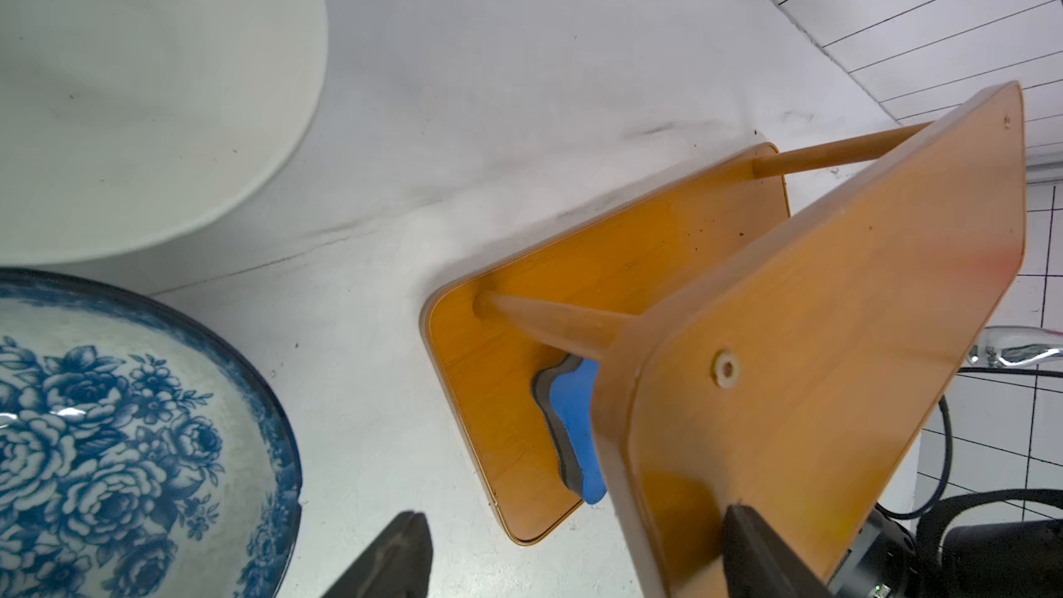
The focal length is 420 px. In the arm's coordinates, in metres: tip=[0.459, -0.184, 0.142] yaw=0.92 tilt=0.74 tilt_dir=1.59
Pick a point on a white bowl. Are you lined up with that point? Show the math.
White bowl: at (133, 24)
Going straight down, the gripper lands at: (408, 395)
Offset right in the image ~ -0.086 m
Offset up in the image ~ 0.129 m
Image right, in the arm's axes = (cos(yaw), sin(yaw)) = (cos(0.92), sin(0.92)) = (0.606, 0.796)
Image up, in the arm's axes = (-sin(yaw), cos(yaw)) = (-0.796, 0.606)
Move = offset right * image right + offset up * image up = -0.086 * (0.606, 0.796) + 0.129 * (-0.796, 0.606) = (-0.155, 0.010) m
Goal = tip + move = (0.459, -0.184) + (-0.155, 0.010) = (0.304, -0.174) m
Distance to move = sqrt((-0.155)**2 + 0.010**2) = 0.155 m
Lined up (within 0.02 m)? 0.155 >= 0.02, so no
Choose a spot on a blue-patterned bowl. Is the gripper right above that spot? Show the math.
Blue-patterned bowl: at (121, 460)
Going straight down, the gripper lands at: (408, 395)
Offset right in the image ~ -0.092 m
Offset up in the image ~ -0.003 m
Image right, in the arm's axes = (cos(yaw), sin(yaw)) = (cos(0.92), sin(0.92)) = (0.606, 0.796)
Image up, in the arm's axes = (-sin(yaw), cos(yaw)) = (-0.796, 0.606)
Move = offset right * image right + offset up * image up = -0.092 * (0.606, 0.796) + (-0.003) * (-0.796, 0.606) = (-0.053, -0.075) m
Goal = tip + move = (0.459, -0.184) + (-0.053, -0.075) = (0.406, -0.259) m
Distance to move = sqrt((-0.053)**2 + (-0.075)**2) = 0.092 m
Lined up (within 0.02 m)? 0.092 >= 0.02, so no
